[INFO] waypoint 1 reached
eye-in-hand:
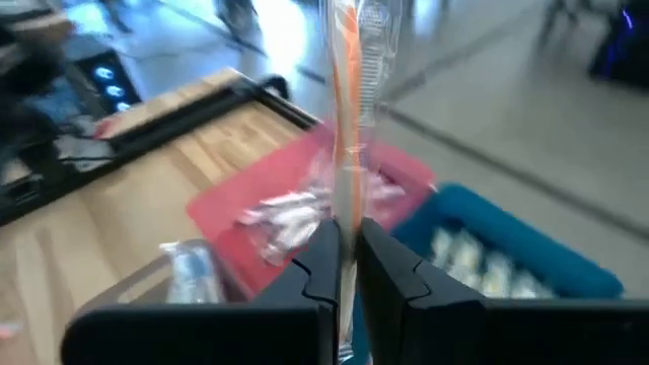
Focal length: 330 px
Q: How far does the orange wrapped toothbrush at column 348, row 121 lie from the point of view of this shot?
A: 0.109 meters
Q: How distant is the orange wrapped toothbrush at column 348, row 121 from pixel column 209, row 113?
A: 0.584 meters
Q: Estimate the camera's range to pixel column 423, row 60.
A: 2.519 meters
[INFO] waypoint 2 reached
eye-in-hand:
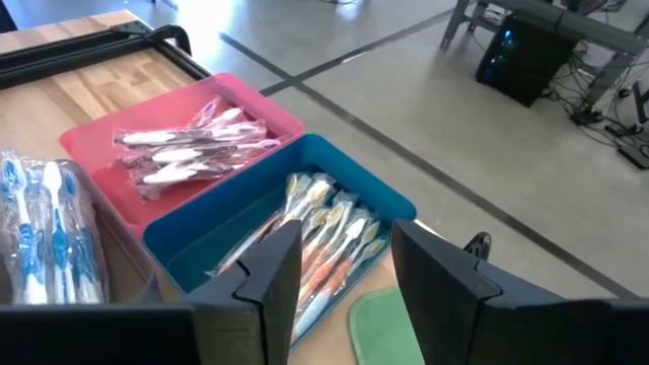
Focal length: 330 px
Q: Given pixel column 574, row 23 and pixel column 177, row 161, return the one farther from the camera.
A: Pixel column 574, row 23
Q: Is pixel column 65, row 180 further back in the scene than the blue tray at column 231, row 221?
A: No
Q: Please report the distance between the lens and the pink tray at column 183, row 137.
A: 0.444 meters
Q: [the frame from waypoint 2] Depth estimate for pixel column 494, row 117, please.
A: 2.247 meters
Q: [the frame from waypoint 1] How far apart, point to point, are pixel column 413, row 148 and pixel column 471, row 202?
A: 1.497 meters
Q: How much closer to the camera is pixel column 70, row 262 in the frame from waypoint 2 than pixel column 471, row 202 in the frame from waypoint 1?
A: 0.075 meters
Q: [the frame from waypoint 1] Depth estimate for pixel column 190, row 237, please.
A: 0.443 meters
